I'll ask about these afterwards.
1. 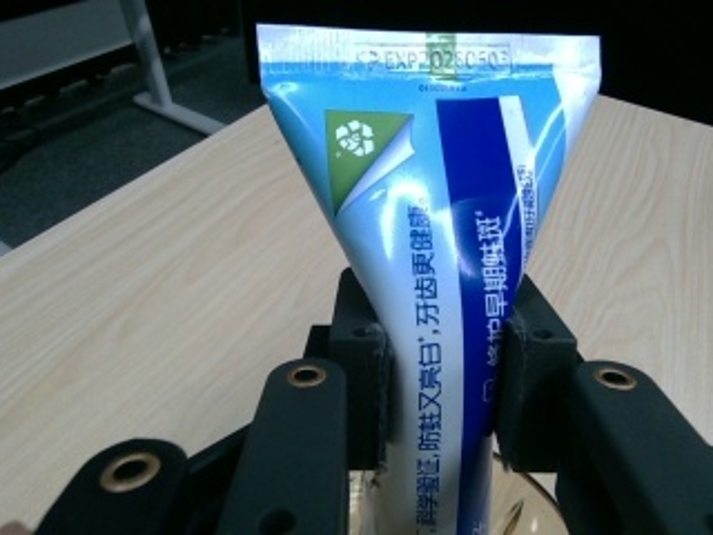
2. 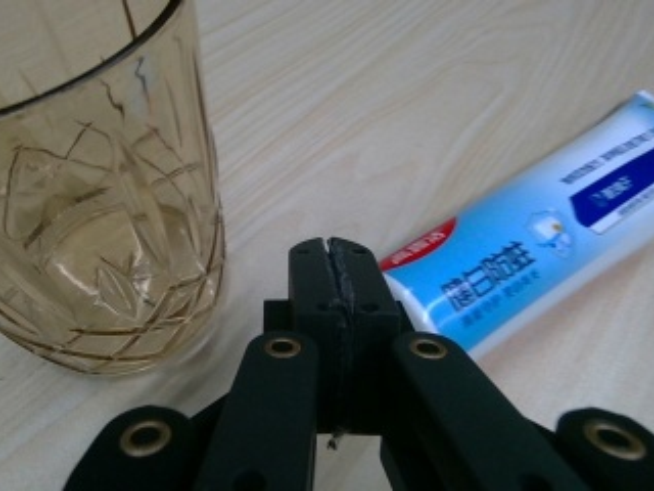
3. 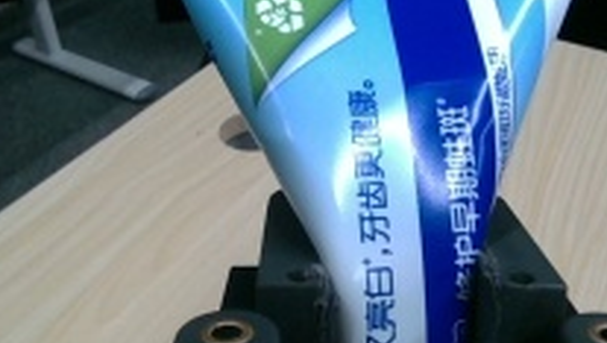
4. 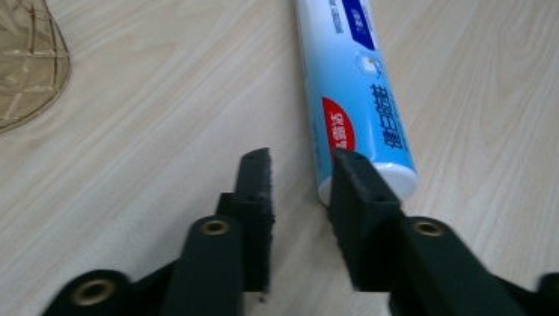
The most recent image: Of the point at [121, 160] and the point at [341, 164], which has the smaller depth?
Should be the point at [341, 164].
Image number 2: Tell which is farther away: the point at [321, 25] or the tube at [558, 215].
The point at [321, 25] is the farther one.
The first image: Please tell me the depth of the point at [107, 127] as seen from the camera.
Approximately 182.0 cm.
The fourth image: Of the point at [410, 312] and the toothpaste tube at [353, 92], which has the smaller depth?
The closer one is the point at [410, 312].
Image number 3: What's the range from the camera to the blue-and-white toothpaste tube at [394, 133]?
That's 8.2 cm.
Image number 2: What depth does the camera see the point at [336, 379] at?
8.0 cm, roughly.
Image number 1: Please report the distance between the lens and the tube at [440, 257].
Around 8.0 cm.
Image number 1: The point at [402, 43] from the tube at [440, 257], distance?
Straight line: 3.9 cm.
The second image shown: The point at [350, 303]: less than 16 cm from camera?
Yep.
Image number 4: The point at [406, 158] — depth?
10.8 cm from the camera.
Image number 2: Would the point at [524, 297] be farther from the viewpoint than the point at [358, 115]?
Nope.
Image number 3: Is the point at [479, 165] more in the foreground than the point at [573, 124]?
Yep.
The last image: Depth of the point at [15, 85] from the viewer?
12.9 cm.
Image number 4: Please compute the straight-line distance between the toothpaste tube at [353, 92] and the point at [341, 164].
Roughly 5.2 cm.
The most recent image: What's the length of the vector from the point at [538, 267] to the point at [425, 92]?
Around 10.0 cm.
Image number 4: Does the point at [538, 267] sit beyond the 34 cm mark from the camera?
Nope.
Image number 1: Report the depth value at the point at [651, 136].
44.4 cm or so.
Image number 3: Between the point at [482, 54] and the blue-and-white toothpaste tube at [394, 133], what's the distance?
Roughly 1.6 cm.
